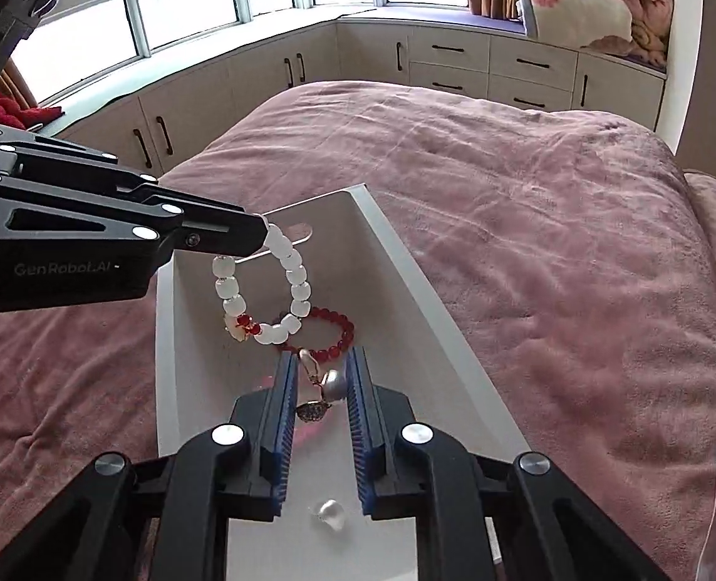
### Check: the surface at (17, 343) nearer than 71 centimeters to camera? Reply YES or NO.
YES

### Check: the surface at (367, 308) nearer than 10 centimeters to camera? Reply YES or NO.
NO

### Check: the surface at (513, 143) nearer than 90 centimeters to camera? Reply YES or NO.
YES

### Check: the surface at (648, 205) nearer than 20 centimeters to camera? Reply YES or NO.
NO

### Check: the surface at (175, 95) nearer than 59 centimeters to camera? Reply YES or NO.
NO

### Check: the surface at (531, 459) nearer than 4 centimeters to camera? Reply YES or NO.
NO

